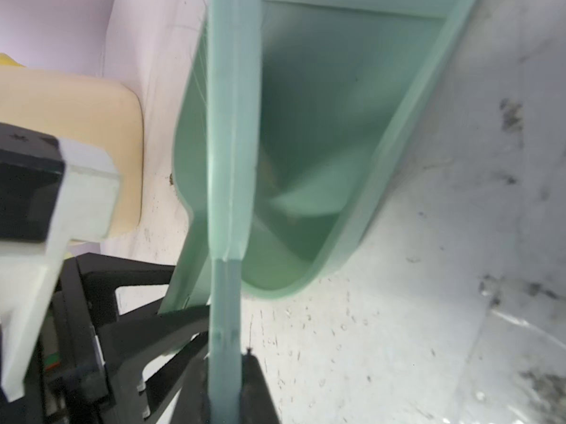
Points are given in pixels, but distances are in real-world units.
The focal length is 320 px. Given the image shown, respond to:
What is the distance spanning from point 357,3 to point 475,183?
0.238 feet

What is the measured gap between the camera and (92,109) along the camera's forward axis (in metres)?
0.30

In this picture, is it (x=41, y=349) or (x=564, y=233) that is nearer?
(x=564, y=233)

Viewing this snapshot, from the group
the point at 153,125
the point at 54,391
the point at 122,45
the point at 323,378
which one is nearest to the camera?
the point at 54,391

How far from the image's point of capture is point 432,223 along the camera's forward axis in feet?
0.38

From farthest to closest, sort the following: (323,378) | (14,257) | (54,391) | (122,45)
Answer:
(122,45) → (323,378) → (54,391) → (14,257)

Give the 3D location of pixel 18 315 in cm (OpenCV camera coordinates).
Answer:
(-9.9, 3.7, 10.6)

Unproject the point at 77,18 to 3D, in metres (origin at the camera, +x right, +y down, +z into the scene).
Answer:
(-0.324, -0.288, 0.438)

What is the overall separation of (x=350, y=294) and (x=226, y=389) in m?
0.08

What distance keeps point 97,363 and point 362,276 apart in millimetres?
112

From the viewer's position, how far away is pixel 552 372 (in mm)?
98

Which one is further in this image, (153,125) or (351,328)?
(153,125)

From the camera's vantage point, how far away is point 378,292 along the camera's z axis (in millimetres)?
133

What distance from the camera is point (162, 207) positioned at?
12.41 inches

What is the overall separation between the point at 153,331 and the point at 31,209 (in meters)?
0.08

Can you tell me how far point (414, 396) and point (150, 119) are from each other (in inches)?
12.09

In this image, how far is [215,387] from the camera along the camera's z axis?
0.249ft

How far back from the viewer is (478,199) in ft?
0.34

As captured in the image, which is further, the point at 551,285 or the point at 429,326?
the point at 429,326

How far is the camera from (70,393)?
11.9cm

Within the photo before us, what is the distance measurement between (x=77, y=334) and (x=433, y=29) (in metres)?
0.17

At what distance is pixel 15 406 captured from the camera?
116 millimetres

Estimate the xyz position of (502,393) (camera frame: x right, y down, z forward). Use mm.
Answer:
(59, 47, 107)
